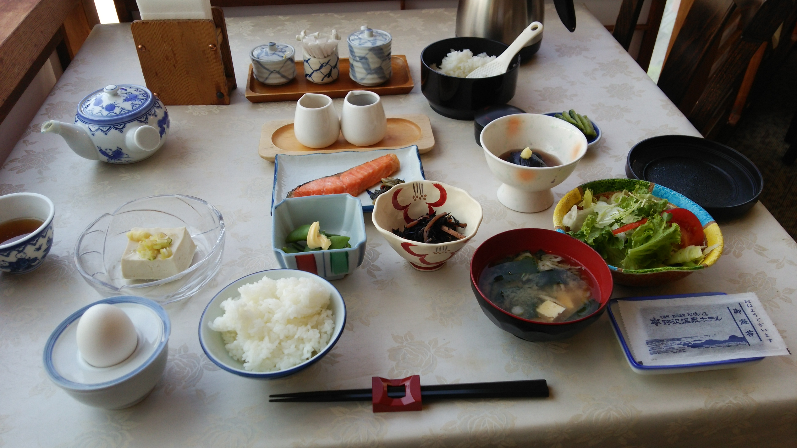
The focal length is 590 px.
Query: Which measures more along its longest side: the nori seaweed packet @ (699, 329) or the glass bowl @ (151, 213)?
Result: The glass bowl wins.
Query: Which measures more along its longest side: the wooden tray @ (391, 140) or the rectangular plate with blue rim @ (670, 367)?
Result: The wooden tray wins.
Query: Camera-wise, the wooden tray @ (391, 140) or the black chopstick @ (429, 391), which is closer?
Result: The black chopstick, I think.
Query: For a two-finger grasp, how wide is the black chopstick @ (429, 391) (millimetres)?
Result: It measures about 9 mm.
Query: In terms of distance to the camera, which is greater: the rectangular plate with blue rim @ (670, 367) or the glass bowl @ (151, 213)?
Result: Looks like the glass bowl.
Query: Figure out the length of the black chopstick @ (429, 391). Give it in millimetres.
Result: close to 208 mm
